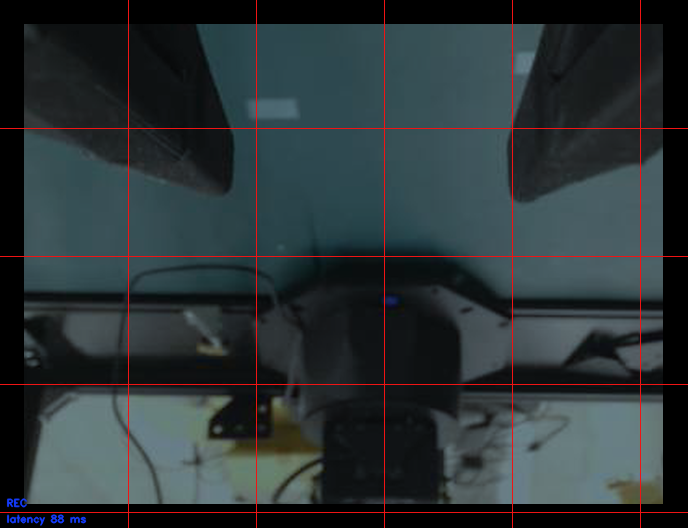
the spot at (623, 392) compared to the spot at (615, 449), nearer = the spot at (623, 392)
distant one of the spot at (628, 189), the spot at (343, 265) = the spot at (343, 265)
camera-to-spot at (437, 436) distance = 766 mm
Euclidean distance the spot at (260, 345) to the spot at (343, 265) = 129 mm
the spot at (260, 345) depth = 849 mm
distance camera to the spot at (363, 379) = 755 mm
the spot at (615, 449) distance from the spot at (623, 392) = 1277 mm
